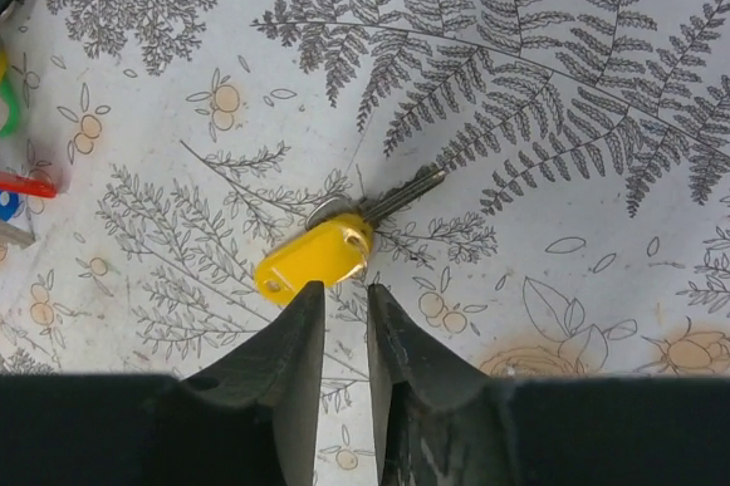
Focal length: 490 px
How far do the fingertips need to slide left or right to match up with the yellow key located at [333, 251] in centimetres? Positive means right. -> -0.4
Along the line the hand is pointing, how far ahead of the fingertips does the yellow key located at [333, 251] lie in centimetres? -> 2.3
